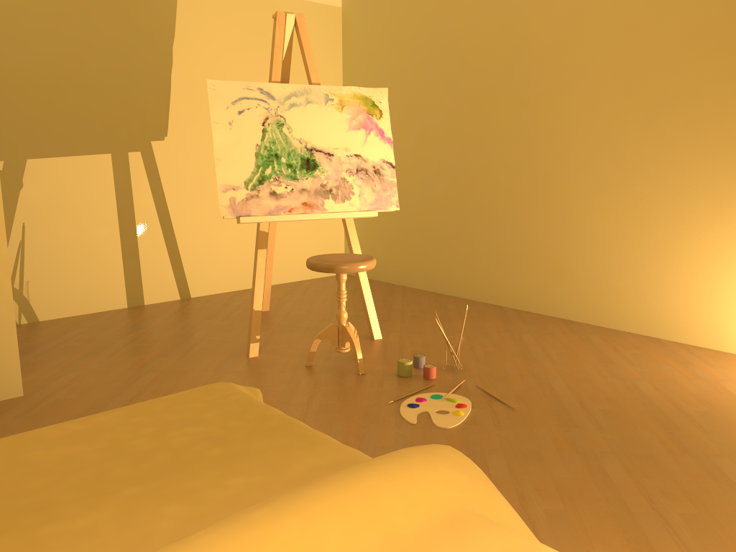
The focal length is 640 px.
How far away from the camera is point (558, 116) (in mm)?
4016

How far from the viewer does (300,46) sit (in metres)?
3.56

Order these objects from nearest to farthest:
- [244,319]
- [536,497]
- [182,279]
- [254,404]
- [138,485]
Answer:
[138,485] → [254,404] → [536,497] → [244,319] → [182,279]

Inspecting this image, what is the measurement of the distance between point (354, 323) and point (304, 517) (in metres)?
3.08

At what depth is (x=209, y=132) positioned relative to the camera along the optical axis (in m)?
4.77

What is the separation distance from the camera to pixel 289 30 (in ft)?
11.6

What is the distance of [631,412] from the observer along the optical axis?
2.62 meters

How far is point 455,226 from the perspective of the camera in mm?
4761

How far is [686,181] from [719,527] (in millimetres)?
2205

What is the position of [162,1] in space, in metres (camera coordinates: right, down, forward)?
(-1.42, -1.90, 4.41)

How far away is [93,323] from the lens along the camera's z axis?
4110mm

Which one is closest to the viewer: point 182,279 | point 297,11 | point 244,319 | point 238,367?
point 238,367

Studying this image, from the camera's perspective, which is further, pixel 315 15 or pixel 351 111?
pixel 315 15

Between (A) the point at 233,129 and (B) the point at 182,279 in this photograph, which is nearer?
(A) the point at 233,129

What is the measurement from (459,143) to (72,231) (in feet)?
8.99

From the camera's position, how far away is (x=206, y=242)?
4.87 metres

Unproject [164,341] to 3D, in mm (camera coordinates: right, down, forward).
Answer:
(-1181, 377, 3695)

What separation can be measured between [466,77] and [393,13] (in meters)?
0.93

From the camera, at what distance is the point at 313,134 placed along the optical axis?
3517 mm

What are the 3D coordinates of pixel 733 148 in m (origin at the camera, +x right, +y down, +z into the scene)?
(1.88, -0.66, 3.29)

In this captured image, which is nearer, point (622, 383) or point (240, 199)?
point (622, 383)

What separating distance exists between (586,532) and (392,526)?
98 cm

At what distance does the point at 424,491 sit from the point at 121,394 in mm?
2115
